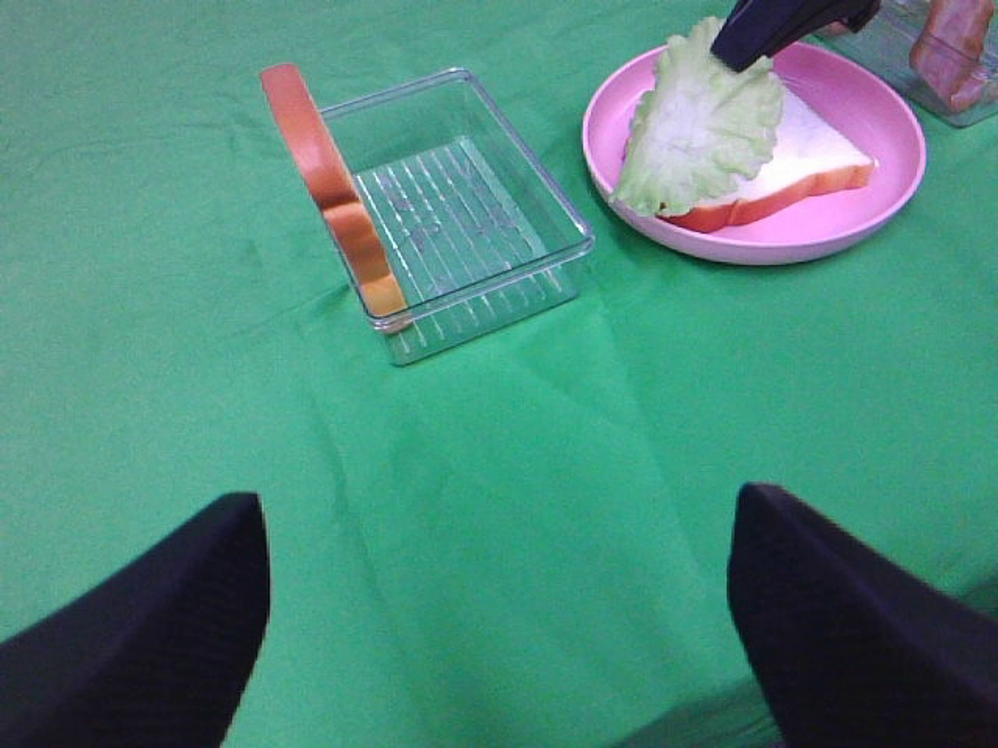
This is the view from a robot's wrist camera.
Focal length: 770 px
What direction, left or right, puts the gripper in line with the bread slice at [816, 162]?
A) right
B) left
A)
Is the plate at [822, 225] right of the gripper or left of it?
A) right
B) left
A)
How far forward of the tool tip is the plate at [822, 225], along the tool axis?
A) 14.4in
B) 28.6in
A)
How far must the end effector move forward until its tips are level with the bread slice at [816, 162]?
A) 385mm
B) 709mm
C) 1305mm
A)
